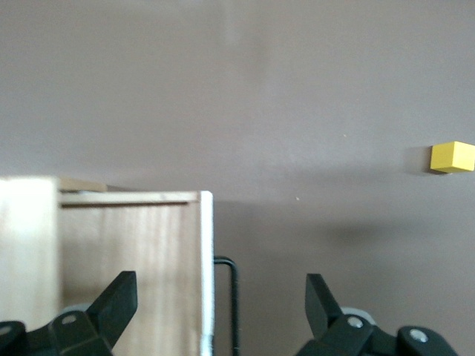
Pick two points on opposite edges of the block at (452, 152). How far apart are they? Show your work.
Actual size ≈ 5.9 cm
Edge pixels: (452, 142), (452, 172)
Size in pixels = 172 − 142 = 30 px
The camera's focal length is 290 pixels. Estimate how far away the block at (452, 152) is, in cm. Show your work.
Distance = focal length × actual size / size in pixels = 290 × 5.9 / 30 = 57.0 cm
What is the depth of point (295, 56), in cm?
51.7
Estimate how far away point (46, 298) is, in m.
0.228
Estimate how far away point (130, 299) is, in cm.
14.8
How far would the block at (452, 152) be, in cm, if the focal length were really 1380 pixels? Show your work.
Distance = focal length × actual size / size in pixels = 1380 × 5.9 / 30 = 271.4 cm
